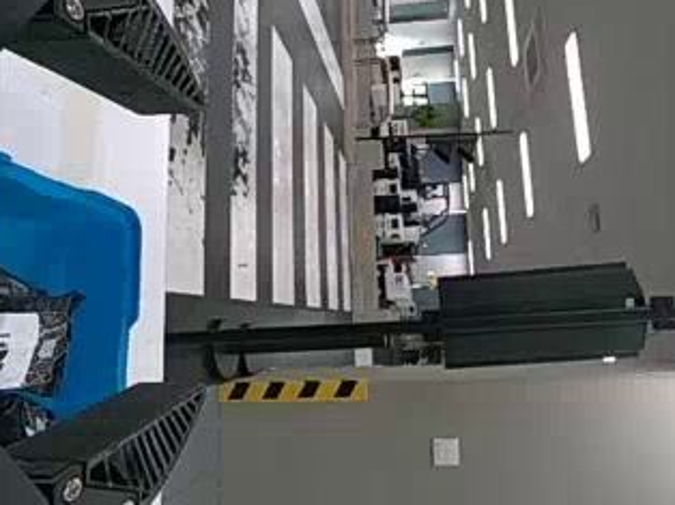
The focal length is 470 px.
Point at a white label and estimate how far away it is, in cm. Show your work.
Pixel: (13, 327)
Edges: (9, 387), (14, 314)
Apparent size = sqrt((14 - 9)**2 + (387 - 314)**2) = 73 px
Real size ~ 5.3 cm
Distance from the camera = focal length * real size / apparent size = 470 * 5.3 / 73 = 34.1 cm
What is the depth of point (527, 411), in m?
2.26
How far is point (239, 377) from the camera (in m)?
2.75
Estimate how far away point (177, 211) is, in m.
2.17
